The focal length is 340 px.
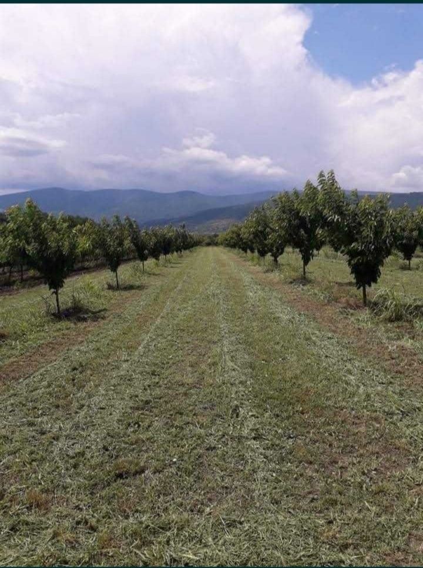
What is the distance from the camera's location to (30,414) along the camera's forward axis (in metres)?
6.35

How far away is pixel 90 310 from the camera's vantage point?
1560 centimetres

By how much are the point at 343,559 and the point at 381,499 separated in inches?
41.5

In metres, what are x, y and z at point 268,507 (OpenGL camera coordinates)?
(0.68, -2.65, -4.07)

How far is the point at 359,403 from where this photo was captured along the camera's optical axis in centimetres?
639

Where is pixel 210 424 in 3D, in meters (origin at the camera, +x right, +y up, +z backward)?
(-0.03, -2.40, -5.86)

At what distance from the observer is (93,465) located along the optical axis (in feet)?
16.0

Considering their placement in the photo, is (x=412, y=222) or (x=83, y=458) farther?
(x=412, y=222)

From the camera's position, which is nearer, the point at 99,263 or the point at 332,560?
the point at 332,560

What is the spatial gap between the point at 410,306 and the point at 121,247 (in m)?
17.4

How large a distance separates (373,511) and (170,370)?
5.17 metres

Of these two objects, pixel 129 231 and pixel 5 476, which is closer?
pixel 5 476

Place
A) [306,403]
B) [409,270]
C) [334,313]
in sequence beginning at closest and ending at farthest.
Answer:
[306,403], [334,313], [409,270]

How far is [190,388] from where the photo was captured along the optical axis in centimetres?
728

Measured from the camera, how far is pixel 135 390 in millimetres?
7152

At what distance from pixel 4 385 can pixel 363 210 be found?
13332 mm

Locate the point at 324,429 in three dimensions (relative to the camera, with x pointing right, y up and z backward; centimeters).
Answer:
(186, -239, -566)

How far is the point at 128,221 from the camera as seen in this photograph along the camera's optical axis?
31.0 m

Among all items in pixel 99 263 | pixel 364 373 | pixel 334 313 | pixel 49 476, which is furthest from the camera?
pixel 99 263

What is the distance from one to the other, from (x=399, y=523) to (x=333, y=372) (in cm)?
413

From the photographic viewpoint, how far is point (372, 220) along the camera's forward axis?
13312mm

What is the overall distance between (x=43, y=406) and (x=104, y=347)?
11.6 ft

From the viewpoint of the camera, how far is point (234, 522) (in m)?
3.89
